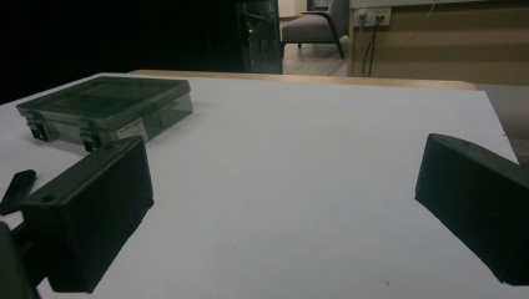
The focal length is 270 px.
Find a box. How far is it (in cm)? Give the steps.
Pixel: (106, 105)
Edge pixels: (28, 125), (189, 96)
Size in pixels = √((189 − 28)² + (125 − 96)²) = 164 px
Physical size ≈ 20.8 cm
Depth = focal length × physical size ÷ size in pixels = 270 × 20.8 ÷ 164 = 34.2 cm
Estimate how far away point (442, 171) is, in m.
0.08
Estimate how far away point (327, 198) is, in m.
0.21
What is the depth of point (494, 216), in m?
0.07
